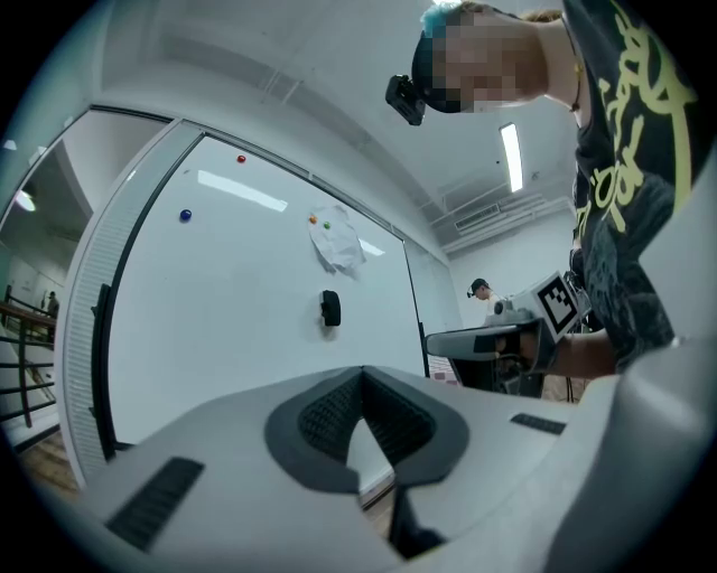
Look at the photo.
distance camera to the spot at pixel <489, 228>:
10.4 feet
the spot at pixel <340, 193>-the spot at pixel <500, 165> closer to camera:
The spot at pixel <340, 193>
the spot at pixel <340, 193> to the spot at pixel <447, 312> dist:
8.4 feet
